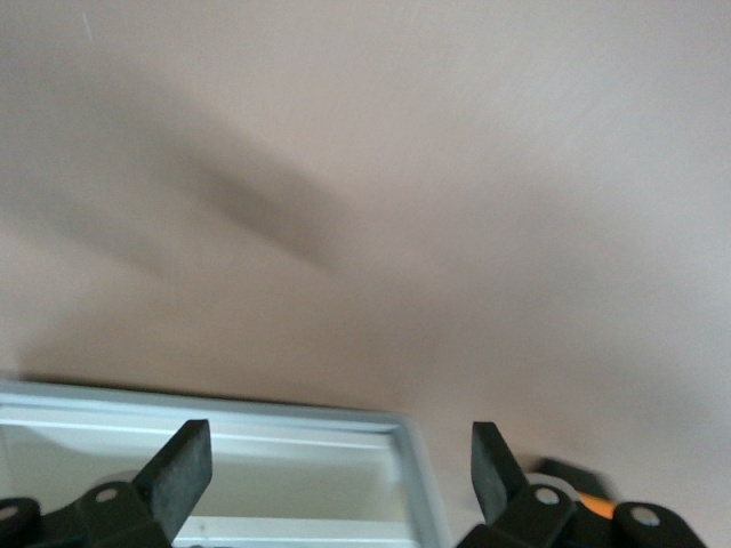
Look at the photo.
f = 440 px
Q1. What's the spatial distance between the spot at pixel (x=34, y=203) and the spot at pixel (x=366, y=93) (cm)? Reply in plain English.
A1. About 17.7 centimeters, straight-line.

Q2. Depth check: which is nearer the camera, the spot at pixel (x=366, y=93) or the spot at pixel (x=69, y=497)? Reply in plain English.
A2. Pretty sure it's the spot at pixel (x=366, y=93).

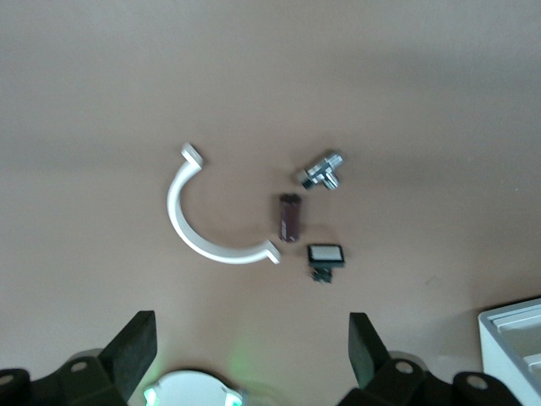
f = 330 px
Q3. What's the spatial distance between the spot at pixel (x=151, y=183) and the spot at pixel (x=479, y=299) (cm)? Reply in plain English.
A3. About 53.7 centimeters, straight-line.

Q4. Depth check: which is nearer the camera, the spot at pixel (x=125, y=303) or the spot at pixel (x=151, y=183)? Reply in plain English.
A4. Pretty sure it's the spot at pixel (x=151, y=183).

